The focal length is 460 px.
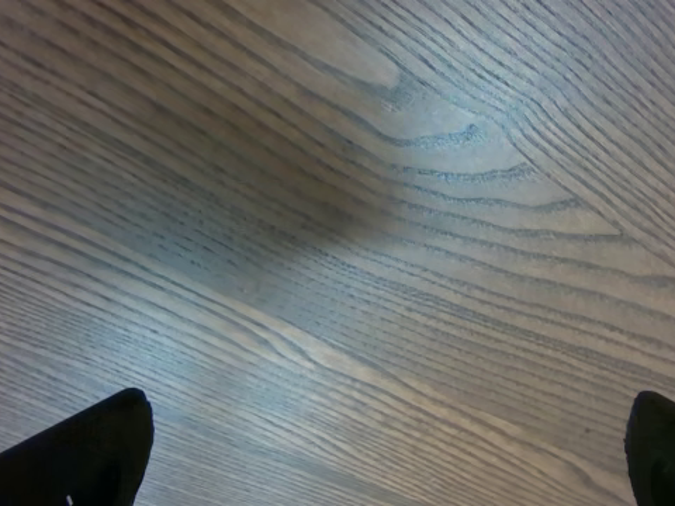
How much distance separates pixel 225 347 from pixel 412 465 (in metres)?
0.129

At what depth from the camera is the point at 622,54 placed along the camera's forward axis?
181 mm

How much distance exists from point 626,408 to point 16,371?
1.061 feet

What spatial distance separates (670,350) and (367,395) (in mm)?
173

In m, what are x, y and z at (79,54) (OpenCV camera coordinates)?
(-0.094, -0.073, 0.177)

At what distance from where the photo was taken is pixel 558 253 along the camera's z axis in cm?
21.5

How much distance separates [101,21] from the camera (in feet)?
0.569

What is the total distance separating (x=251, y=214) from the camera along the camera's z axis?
7.96 inches

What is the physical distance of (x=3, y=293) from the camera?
21.1 centimetres

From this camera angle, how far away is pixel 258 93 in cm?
18.4

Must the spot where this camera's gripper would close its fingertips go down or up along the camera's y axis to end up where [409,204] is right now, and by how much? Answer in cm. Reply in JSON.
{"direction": "up", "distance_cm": 5.6}

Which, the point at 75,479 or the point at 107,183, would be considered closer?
the point at 75,479

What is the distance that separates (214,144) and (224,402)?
12.9 cm

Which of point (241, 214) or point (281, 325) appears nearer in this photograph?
point (241, 214)

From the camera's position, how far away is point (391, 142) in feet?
0.632

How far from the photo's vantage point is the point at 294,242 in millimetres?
208

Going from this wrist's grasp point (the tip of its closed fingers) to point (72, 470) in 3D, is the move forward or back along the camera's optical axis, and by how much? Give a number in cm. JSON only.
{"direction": "back", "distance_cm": 1.9}

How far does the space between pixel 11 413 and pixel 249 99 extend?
0.626 ft

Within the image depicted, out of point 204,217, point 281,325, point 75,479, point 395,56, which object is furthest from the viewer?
point 281,325

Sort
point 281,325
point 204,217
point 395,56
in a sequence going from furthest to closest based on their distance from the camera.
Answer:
point 281,325, point 204,217, point 395,56

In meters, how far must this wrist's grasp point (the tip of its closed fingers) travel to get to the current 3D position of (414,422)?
0.169

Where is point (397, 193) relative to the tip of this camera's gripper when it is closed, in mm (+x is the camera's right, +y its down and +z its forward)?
(18, -60, 106)

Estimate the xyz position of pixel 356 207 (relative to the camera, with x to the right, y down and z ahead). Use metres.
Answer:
(0.009, -0.020, 0.203)

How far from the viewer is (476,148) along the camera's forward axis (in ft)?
0.638

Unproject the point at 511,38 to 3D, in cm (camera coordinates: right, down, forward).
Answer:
(7.0, -8.7, 17.9)

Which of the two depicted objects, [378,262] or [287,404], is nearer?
[378,262]

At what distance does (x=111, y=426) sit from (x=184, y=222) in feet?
0.419
